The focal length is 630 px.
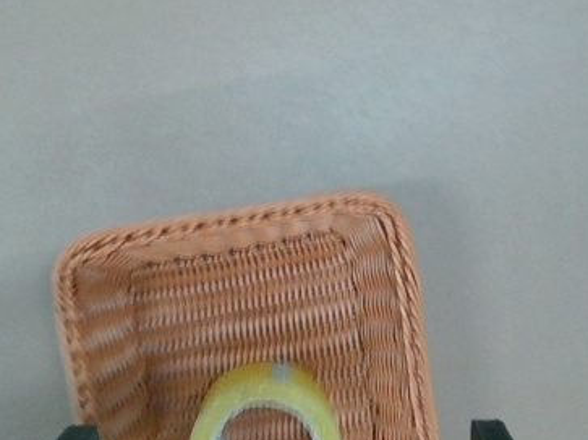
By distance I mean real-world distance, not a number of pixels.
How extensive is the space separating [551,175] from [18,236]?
0.408 meters

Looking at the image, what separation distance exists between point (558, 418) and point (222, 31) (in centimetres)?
40.2

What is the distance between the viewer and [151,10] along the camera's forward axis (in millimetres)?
461

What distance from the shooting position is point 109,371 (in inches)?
17.70

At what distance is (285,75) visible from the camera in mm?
468

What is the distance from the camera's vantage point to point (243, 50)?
0.466 meters

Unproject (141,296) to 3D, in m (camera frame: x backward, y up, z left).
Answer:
(-0.478, -0.057, 0.114)

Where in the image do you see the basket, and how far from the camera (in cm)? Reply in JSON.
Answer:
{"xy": [99, 324], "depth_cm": 44.8}

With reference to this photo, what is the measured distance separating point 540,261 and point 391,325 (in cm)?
13.9

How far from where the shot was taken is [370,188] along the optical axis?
1.566ft

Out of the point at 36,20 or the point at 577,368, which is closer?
the point at 36,20

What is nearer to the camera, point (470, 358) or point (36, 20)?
point (36, 20)

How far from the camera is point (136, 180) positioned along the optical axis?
0.473 meters

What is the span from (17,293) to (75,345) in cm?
8.6

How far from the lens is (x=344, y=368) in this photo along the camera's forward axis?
0.484 meters

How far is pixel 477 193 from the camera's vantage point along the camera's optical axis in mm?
479

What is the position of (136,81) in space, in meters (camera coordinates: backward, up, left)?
(-0.466, 0.102, 0.115)
